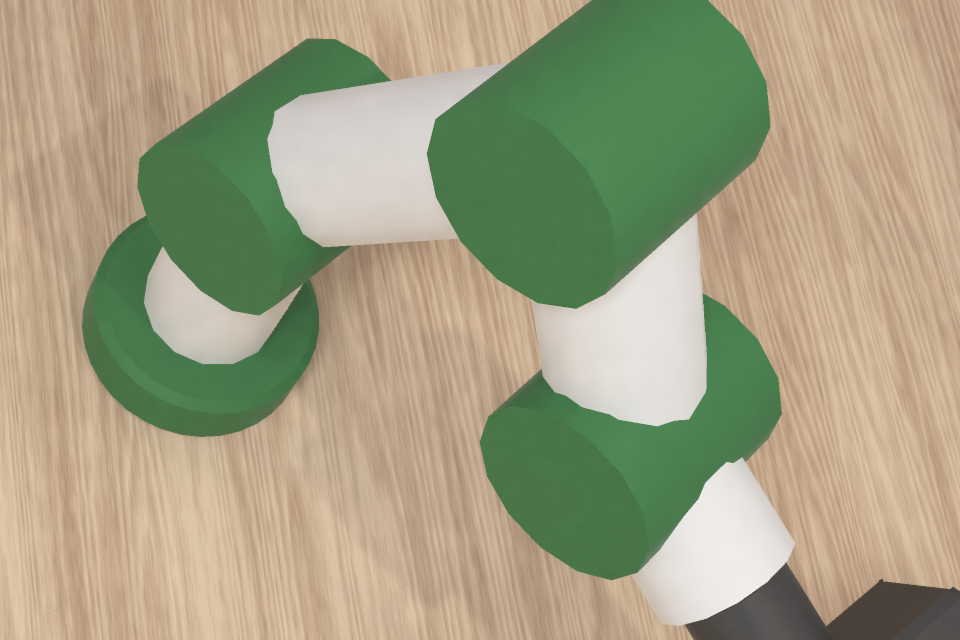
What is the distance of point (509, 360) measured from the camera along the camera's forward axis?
1029mm

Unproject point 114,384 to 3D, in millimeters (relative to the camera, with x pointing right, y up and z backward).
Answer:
(-161, -29, -934)

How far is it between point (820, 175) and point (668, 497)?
0.43m

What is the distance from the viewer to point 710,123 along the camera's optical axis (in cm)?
68.2

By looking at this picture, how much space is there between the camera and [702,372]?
76.3 cm

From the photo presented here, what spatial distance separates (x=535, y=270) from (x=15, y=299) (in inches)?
13.46

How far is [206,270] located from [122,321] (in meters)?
0.10

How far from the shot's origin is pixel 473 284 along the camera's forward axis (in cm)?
104.1

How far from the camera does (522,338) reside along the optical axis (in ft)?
3.40

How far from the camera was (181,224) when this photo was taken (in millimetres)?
833

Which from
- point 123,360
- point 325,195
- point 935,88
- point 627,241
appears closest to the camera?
point 627,241

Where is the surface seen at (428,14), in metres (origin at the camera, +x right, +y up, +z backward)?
(-0.027, 0.159, -1.102)

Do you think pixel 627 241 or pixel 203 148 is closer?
pixel 627 241

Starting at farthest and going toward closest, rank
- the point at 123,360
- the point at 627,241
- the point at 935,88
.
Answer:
the point at 935,88 > the point at 123,360 > the point at 627,241

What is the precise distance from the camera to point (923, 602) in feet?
2.70

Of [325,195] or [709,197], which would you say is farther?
[325,195]

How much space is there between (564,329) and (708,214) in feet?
1.29

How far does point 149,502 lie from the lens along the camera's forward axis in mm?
931

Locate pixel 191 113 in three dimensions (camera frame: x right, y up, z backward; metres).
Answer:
(-0.140, 0.100, -1.025)

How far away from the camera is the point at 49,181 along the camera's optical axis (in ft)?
3.22

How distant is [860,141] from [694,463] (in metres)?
0.45

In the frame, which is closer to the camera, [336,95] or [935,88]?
[336,95]

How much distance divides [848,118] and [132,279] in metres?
0.44
